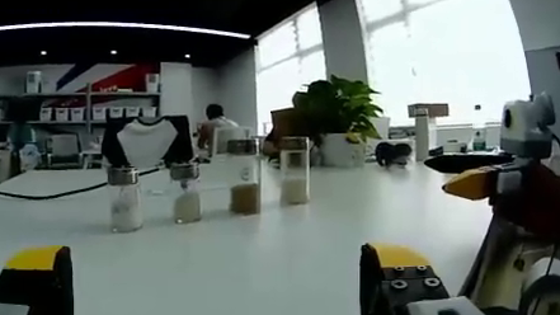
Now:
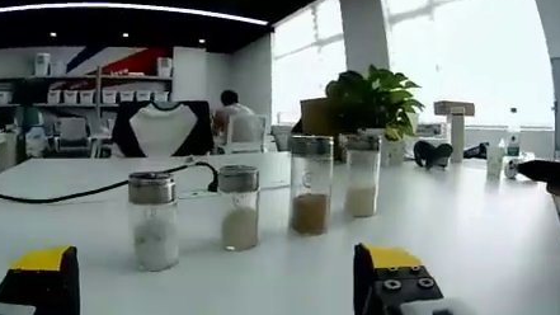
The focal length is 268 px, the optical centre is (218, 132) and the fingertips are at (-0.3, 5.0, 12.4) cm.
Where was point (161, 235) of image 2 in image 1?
[129, 205]
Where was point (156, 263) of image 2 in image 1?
[126, 226]
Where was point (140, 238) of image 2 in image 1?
[114, 209]
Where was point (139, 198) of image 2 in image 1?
[113, 181]
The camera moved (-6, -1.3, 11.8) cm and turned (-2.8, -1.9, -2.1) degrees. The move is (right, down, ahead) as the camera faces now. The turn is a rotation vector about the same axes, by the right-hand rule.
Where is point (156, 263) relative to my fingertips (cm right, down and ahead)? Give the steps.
In image 1: (126, 226)
Lens distortion: significant, but it mostly cancels in the depth
Without the rotation = (126, 226) rotated by (2.8, 1.9, 2.1) degrees = (134, 207)
Parallax in y = 207 - 263 = -56 px
Pixels from centre = 207 - 132 = 75 px
Depth = (focal length × move down - pixels from centre × move ahead) / parallax = (268 × (-1.3) - 75 × 11.8) / (-56) = (-348.4 - 885) / (-56) = -1233.4 / (-56) = 22.0 cm
Right of the camera ≈ -5.7 cm
Down from the camera ≈ 12.1 cm
From the fingertips = (right, down, depth) - fingertips = (-5.7, 12.1, 22.0) - (-0.3, 5.0, 12.4) = (-5.4, 7.1, 9.6) cm
Between the fingers? no
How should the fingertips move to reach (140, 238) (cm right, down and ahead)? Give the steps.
In image 1: (114, 209)
Lens distortion: significant, but it mostly cancels in the depth
Without the rotation = (114, 209) rotated by (2.8, 1.9, 2.1) degrees = (123, 191)
Parallax in y = 191 - 238 = -47 px
Pixels from centre = 191 - 132 = 59 px
Depth = (focal length × move down - pixels from centre × move ahead) / parallax = (268 × (-1.3) - 59 × 11.8) / (-47) = (-348.4 - 696.2) / (-47) = -1044.6 / (-47) = 22.2 cm
Right of the camera ≈ -7.1 cm
Down from the camera ≈ 9.6 cm
From the fingertips = (right, down, depth) - fingertips = (-7.1, 9.6, 22.2) - (-0.3, 5.0, 12.4) = (-6.8, 4.6, 9.8) cm
Between the fingers? no
